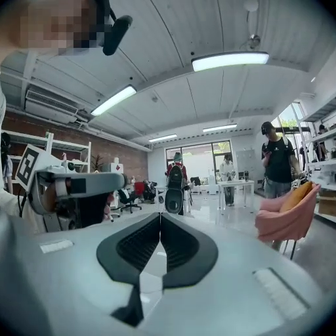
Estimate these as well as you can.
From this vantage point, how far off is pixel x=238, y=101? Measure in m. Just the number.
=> 2.082
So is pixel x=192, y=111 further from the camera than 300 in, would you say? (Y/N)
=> N.
